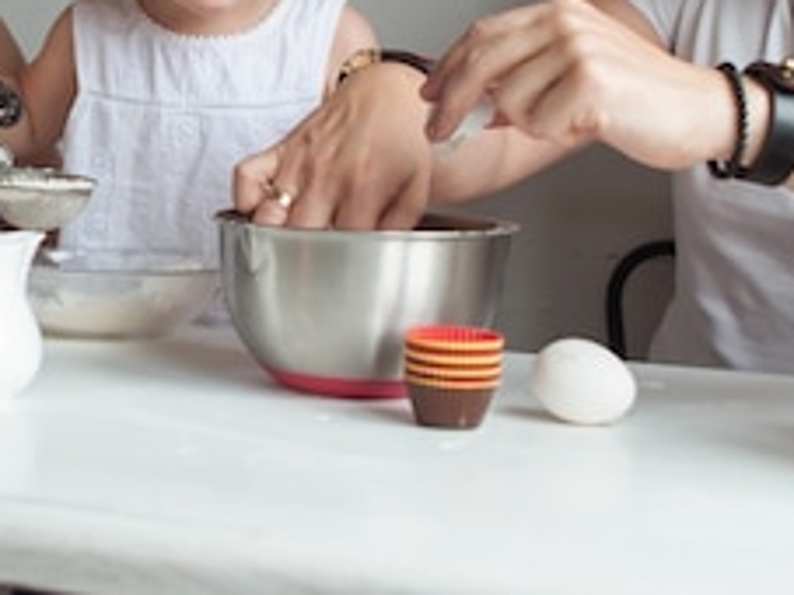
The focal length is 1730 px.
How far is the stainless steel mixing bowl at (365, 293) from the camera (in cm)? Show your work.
Opposite edges: (220, 291), (500, 298)
Actual size ≈ 16.6 cm
Size in the image = √((500 - 220)² + (298 - 291)²) = 280 px
Distance = focal length × actual size / size in the image = 1730 × 16.6 / 280 = 102.6 cm
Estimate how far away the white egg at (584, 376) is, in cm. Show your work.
Opposite edges: (530, 383), (637, 383)
Actual size ≈ 6.0 cm
Size in the image = 637 - 530 = 107 px
Distance = focal length × actual size / size in the image = 1730 × 6.0 / 107 = 97.0 cm
